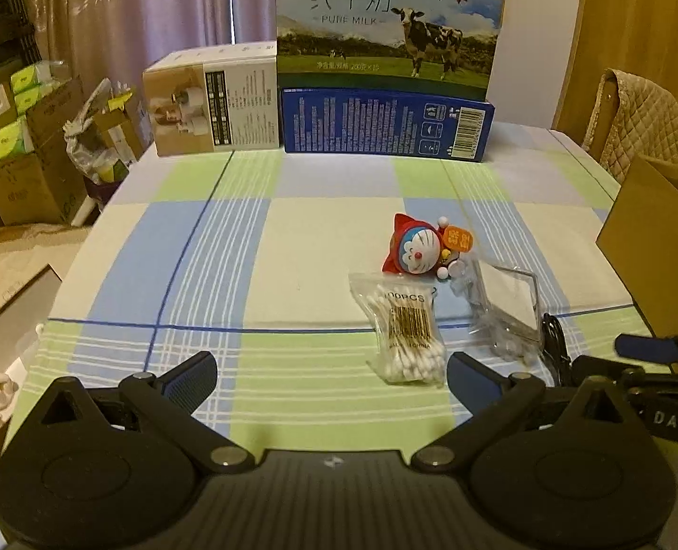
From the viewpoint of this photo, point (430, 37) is 34.4 centimetres away.
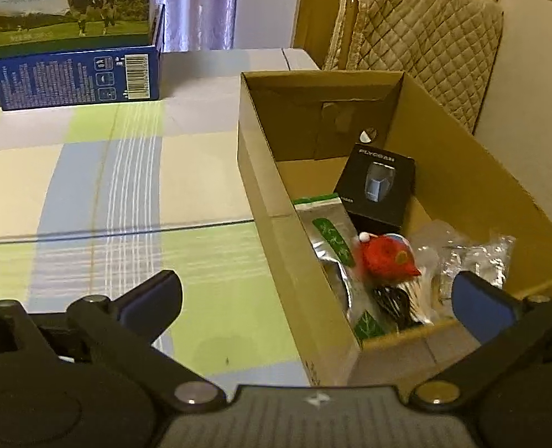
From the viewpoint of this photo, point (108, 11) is 49.9 centimetres away.
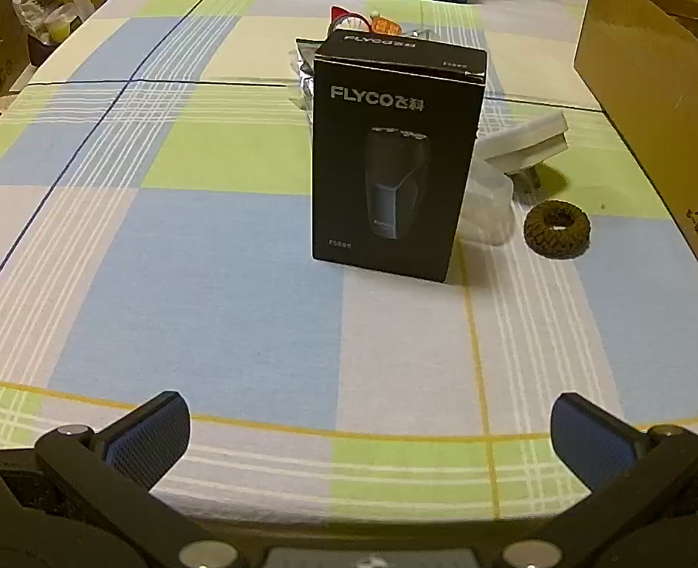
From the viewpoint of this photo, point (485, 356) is 28.3 centimetres away.
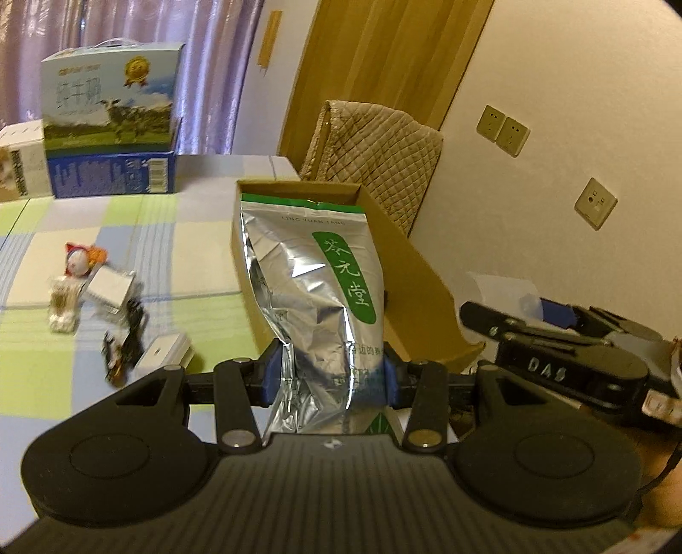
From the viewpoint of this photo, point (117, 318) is 34.7 centimetres away.
